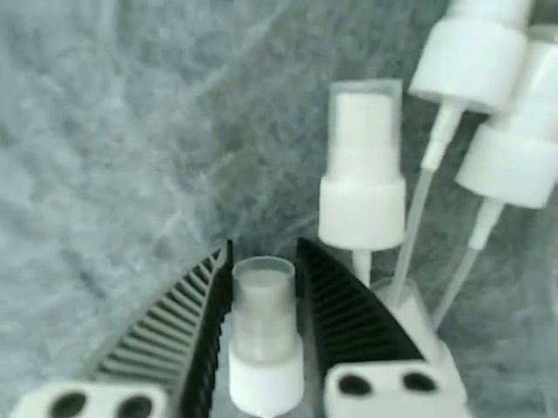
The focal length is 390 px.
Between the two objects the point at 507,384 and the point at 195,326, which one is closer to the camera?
the point at 195,326

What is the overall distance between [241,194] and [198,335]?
0.040 m

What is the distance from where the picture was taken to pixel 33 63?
9.9 cm

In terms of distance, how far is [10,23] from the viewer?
9.6 cm

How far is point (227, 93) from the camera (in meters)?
0.101

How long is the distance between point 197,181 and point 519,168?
0.261 ft

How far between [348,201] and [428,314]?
57 mm

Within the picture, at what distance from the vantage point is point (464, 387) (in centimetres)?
13.4

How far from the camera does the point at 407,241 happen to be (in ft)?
0.371

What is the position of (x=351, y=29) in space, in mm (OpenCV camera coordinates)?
(18, -45, 97)

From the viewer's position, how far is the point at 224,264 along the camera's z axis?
111 millimetres

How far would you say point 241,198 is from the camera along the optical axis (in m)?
0.111

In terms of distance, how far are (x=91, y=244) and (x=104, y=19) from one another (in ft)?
0.199

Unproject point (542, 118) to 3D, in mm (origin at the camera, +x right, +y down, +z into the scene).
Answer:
(58, -21, 87)

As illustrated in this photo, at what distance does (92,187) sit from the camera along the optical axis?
0.360 ft

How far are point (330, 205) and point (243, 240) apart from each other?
33mm

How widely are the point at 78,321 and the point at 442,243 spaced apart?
11.5cm

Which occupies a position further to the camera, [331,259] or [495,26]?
[331,259]

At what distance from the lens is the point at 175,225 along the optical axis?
0.113 metres

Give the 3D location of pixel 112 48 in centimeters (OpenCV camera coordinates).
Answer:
(-4.1, -4.1, 9.8)
